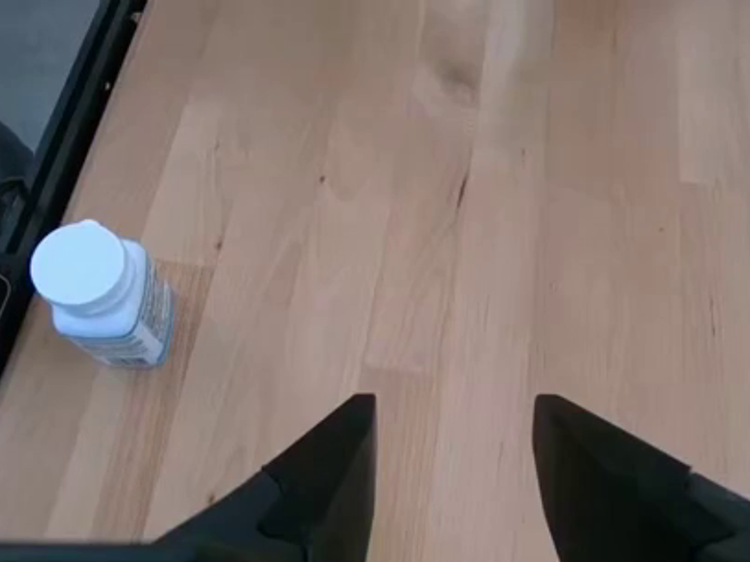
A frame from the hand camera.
The white cap at column 80, row 257 is out of line with the gripper, and to fix that it must be moved in the image to the right.
Relative to the white bottle, the gripper is on the right.
